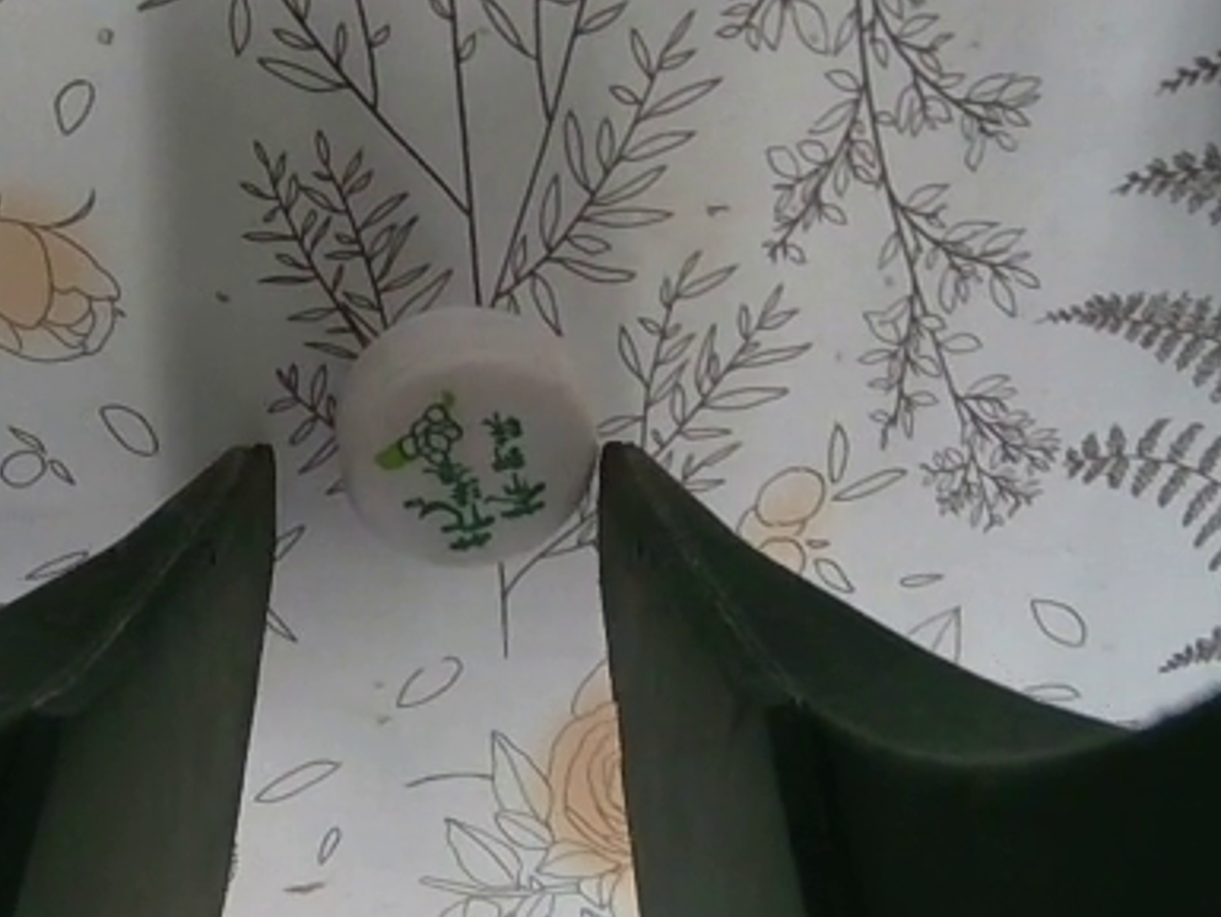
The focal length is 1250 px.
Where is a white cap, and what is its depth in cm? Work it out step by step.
Location: (467, 442)
Endpoints: (340, 436), (594, 436)
Size in pixels = 594 - 340 = 254 px
True size ~ 2.9 cm
Depth = focal length * true size / size in pixels = 1250 * 2.9 / 254 = 14.3 cm
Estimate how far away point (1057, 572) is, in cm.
17.4
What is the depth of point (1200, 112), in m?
0.146
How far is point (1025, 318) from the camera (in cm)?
15.5
